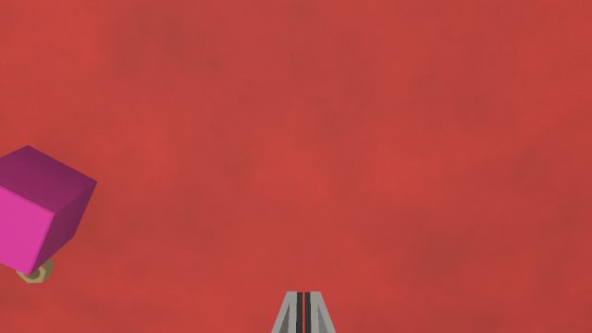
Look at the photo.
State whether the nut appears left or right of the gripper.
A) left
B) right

A) left

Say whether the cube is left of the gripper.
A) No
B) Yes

B) Yes

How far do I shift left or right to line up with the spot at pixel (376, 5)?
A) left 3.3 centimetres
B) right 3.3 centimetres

B) right 3.3 centimetres

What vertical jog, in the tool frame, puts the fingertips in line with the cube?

up 0.4 centimetres

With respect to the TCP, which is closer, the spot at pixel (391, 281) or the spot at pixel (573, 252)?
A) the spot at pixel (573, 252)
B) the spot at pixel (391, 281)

B) the spot at pixel (391, 281)

